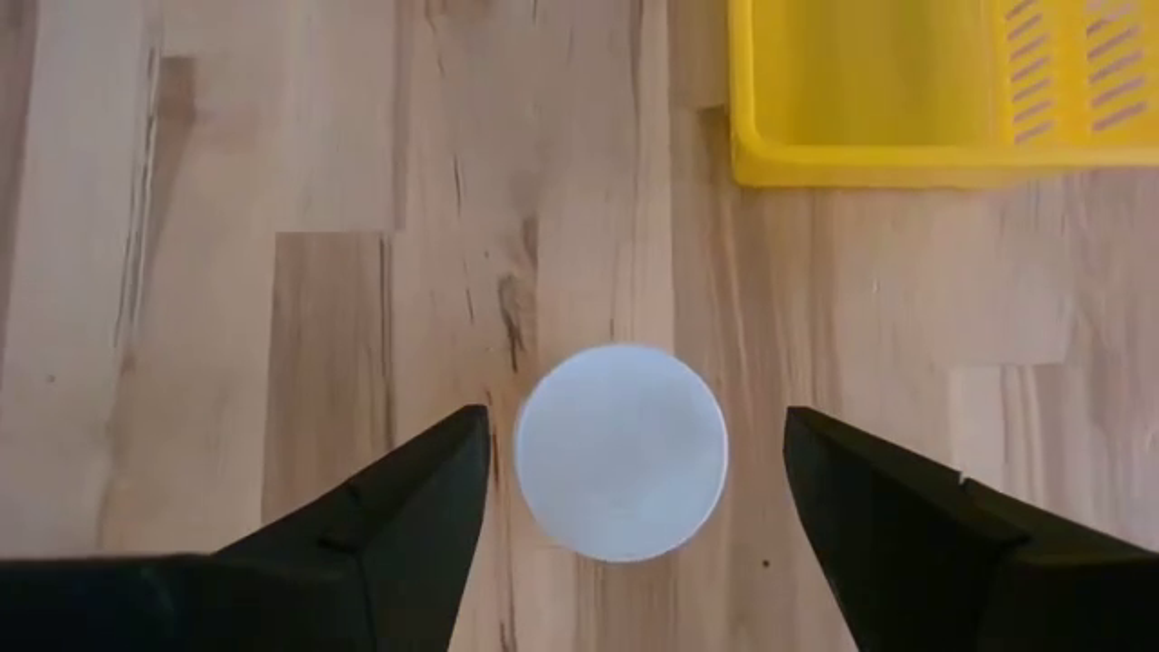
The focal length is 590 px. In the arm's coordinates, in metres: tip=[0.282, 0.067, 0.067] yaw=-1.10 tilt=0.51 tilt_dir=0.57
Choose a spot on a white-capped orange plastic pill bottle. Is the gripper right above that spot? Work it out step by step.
White-capped orange plastic pill bottle: pixel (623, 451)
Going straight down, the gripper lands at: (645, 426)
Gap right in the image: about -0.004 m
Gap up in the image: about -0.005 m
Image right, in the arm's axes = (cos(yaw), sin(yaw)) = (cos(-1.10), sin(-1.10)) = (0.454, -0.891)
Image up, in the arm's axes = (-sin(yaw), cos(yaw)) = (0.891, 0.454)
Move = gap right * image right + gap up * image up = -0.004 * (0.454, -0.891) + (-0.005) * (0.891, 0.454) = (-0.006, 0.001) m
Target = tip + move = (0.282, 0.067) + (-0.006, 0.001) = (0.276, 0.068) m
Length of the move = sqrt((-0.006)^2 + 0.001^2) = 0.006 m
Lined up (within 0.02 m)? 0.006 < 0.02, so yes
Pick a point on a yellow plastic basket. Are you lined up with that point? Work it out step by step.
Yellow plastic basket: pixel (870, 162)
Going straight down, the gripper lands at: (645, 426)
Gap right in the image: about 0.055 m
Gap up in the image: about 0.062 m
Image right, in the arm's axes = (cos(yaw), sin(yaw)) = (cos(-1.10), sin(-1.10)) = (0.454, -0.891)
Image up, in the arm's axes = (-sin(yaw), cos(yaw)) = (0.891, 0.454)
Move = gap right * image right + gap up * image up = 0.055 * (0.454, -0.891) + 0.062 * (0.891, 0.454) = (0.080, -0.021) m
Target = tip + move = (0.282, 0.067) + (0.080, -0.021) = (0.362, 0.046) m
Length of the move = sqrt(0.080^2 + (-0.021)^2) = 0.083 m
Lined up (within 0.02 m)? 0.083 >= 0.02, so no
